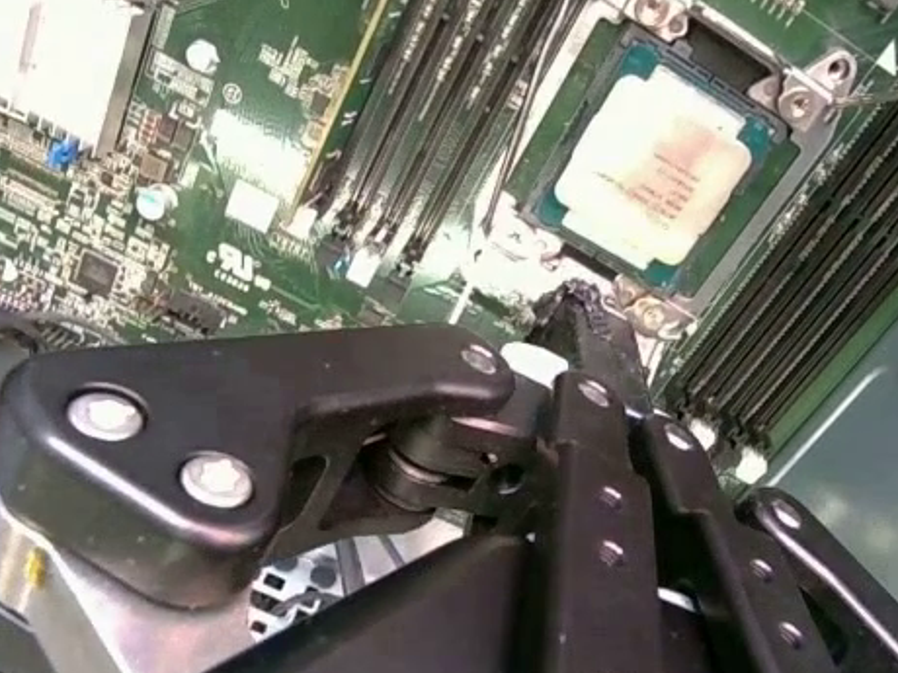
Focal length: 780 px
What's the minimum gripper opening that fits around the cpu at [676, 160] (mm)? ~45 mm.
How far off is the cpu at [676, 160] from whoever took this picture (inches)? ~8.3 in.
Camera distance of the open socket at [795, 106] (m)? ~0.206 m.
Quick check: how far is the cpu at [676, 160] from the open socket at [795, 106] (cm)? ~3.4 cm.
